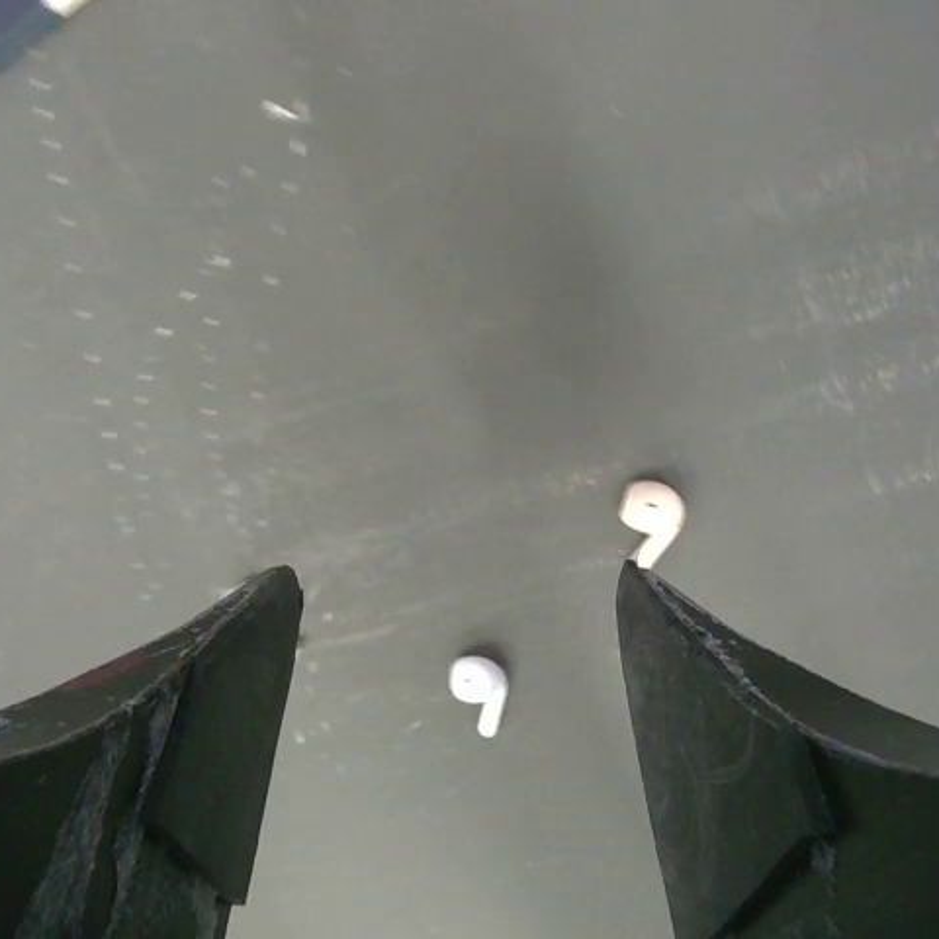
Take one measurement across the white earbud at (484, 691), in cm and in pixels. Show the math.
Real span ≈ 2.5 cm
Endpoints: (462, 658), (501, 716)
Apparent span = √((501 - 462)² + (716 - 658)²) = 70 px
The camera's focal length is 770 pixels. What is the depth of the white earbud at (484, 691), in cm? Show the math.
Distance from the camera = focal length · real span / apparent span = 770 · 2.5 / 70 = 27.5 cm
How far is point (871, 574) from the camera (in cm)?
22.4
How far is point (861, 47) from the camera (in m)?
0.19
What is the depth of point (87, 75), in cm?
23.4
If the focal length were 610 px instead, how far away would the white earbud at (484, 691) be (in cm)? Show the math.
Distance from the camera = focal length · real span / apparent span = 610 · 2.5 / 70 = 21.8 cm
